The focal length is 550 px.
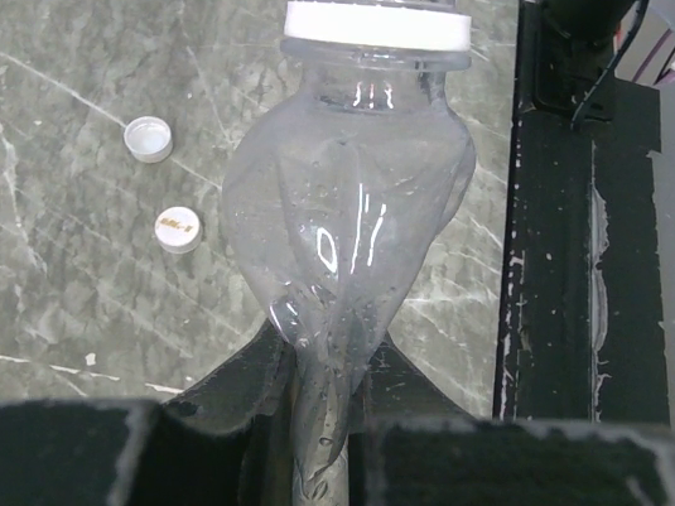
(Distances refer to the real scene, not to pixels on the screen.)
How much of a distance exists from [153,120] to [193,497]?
0.386 m

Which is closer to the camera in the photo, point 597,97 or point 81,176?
point 81,176

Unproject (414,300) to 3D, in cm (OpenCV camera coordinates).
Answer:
(5.3, 3.3, 37.3)

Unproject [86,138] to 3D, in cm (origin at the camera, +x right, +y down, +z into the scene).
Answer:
(-17.9, -8.2, 39.3)

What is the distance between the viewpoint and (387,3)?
8.0 centimetres

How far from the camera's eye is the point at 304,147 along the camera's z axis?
0.298ft

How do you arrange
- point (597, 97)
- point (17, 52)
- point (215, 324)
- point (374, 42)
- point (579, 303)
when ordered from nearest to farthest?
point (374, 42) → point (215, 324) → point (579, 303) → point (17, 52) → point (597, 97)

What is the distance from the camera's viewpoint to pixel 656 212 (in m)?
0.413

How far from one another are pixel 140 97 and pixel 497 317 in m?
0.306

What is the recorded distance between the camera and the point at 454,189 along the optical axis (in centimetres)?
9.1

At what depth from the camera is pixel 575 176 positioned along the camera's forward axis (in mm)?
420

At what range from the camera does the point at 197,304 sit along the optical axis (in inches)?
14.08

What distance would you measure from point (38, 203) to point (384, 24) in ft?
1.176

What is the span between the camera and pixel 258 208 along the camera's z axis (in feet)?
0.327

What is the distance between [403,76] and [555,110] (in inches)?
15.84

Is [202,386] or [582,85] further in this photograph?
[582,85]

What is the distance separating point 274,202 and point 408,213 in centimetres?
2.5

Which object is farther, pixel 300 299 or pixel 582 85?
pixel 582 85

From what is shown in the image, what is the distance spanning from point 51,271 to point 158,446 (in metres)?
0.366

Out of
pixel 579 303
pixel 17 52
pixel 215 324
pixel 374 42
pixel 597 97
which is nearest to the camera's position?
pixel 374 42

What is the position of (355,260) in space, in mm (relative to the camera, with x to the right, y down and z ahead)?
(3, 1, 90)

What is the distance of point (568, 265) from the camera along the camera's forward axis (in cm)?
39.2

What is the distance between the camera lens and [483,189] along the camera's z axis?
410 millimetres
